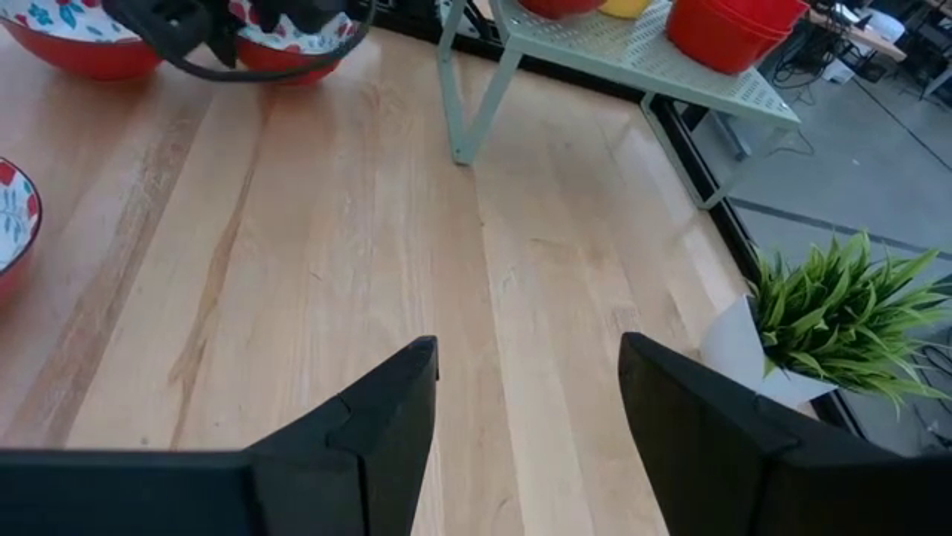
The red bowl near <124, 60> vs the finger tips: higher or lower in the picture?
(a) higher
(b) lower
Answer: (a) higher
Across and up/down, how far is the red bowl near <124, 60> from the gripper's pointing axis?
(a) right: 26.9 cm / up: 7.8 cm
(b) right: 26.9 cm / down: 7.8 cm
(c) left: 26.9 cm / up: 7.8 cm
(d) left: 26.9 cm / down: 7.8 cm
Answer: (c) left: 26.9 cm / up: 7.8 cm
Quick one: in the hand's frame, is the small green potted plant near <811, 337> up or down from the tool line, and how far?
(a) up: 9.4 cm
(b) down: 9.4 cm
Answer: (b) down: 9.4 cm
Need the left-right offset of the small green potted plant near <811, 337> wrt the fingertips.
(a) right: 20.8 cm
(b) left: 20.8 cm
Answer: (a) right: 20.8 cm
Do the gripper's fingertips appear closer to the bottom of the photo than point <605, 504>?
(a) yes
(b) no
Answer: (b) no
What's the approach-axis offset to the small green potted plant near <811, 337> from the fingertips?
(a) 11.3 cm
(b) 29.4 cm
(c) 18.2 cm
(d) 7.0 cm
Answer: (c) 18.2 cm
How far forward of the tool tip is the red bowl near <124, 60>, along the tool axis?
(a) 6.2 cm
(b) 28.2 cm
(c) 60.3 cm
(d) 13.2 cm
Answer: (b) 28.2 cm
